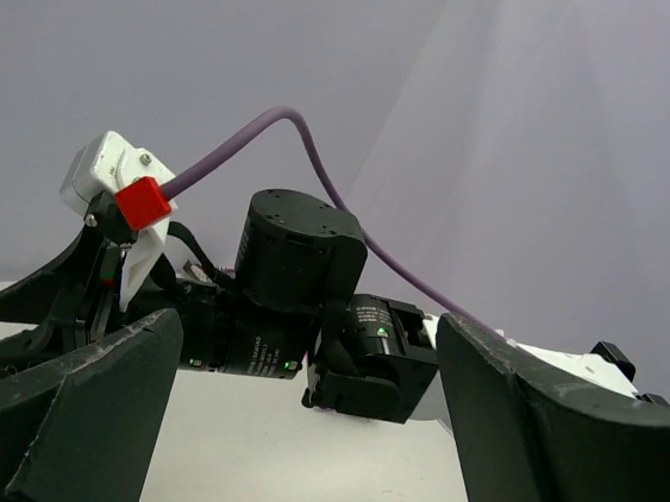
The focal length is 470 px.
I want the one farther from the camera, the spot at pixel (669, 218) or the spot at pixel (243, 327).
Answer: spot at pixel (669, 218)
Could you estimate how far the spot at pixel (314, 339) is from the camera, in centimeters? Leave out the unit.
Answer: 29.7
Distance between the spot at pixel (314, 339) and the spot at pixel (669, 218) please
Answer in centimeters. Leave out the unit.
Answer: 65.5
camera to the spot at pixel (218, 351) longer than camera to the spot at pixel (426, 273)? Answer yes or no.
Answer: no
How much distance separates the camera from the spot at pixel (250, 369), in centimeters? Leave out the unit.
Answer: 28.8
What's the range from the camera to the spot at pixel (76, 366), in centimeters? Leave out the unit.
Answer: 9.3
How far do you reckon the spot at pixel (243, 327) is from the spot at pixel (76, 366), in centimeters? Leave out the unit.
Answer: 18.5
